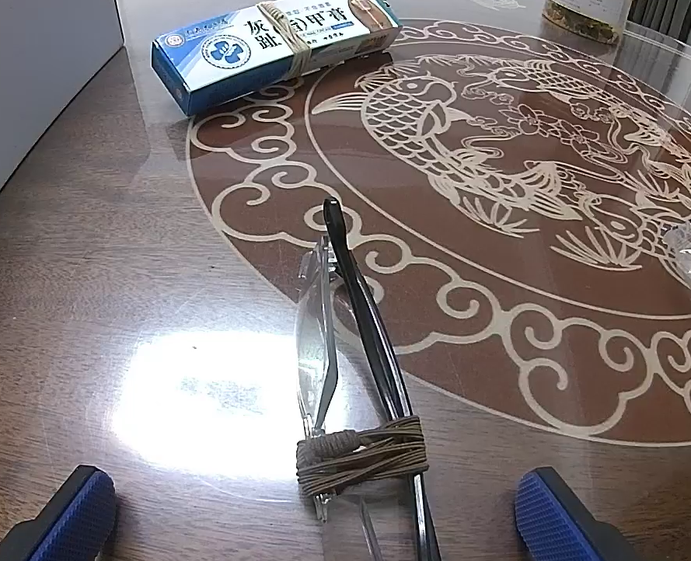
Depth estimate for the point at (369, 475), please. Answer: 0.103 metres
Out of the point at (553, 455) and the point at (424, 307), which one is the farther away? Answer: the point at (424, 307)
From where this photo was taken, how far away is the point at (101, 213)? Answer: 0.168 metres
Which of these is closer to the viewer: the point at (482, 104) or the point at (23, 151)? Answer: the point at (23, 151)
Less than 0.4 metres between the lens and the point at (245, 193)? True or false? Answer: true
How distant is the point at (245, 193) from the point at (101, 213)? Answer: 0.057 metres
